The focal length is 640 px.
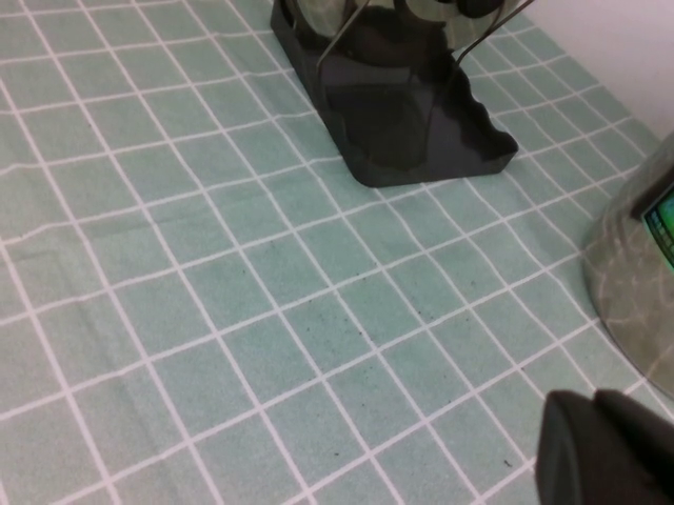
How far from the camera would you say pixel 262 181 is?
0.42 meters

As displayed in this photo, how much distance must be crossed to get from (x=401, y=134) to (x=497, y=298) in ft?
0.51

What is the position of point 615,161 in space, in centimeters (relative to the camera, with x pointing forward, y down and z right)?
(55.9, -9.1, 24.3)

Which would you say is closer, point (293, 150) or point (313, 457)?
point (313, 457)

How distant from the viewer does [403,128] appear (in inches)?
19.74

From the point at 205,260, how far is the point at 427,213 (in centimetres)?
16.5

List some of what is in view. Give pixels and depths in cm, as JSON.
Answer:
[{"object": "rack", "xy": [405, 117], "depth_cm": 51.1}]

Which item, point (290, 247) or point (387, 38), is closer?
point (290, 247)

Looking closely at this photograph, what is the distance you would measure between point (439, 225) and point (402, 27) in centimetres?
15.7

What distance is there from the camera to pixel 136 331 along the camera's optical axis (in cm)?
33.7

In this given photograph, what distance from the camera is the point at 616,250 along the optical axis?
1.402 ft

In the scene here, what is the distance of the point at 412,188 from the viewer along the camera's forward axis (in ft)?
1.52

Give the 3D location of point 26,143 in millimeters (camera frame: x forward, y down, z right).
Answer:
(388, -74, -185)

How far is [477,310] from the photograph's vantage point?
413mm

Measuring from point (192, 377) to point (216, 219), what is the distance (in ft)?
0.35

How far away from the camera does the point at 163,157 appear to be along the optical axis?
1.355 feet

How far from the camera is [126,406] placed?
313mm
